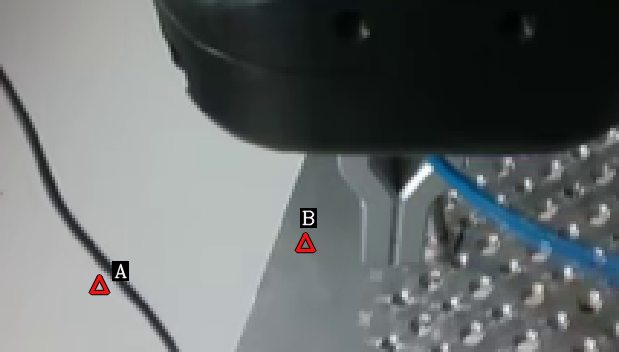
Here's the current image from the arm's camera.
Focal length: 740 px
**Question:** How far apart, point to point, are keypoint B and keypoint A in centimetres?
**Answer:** roughly 96 centimeters

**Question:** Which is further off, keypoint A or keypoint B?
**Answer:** Keypoint A is further.

